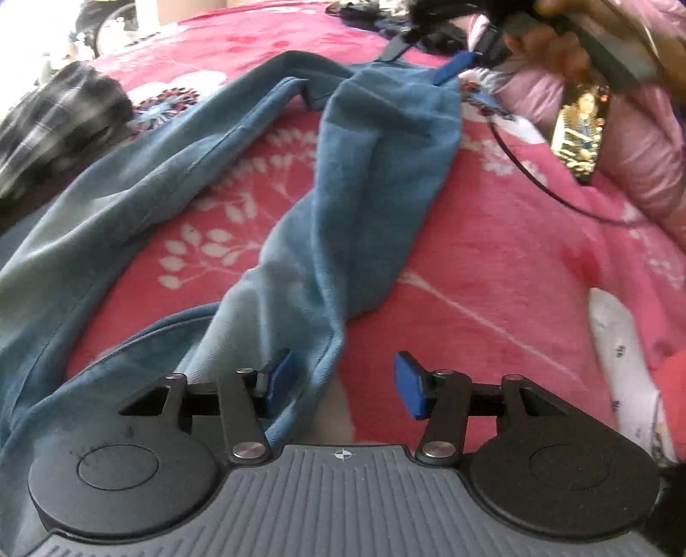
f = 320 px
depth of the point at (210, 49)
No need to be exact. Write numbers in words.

forty-four centimetres

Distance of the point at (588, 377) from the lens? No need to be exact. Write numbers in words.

twenty-one centimetres

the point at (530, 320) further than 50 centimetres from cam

no

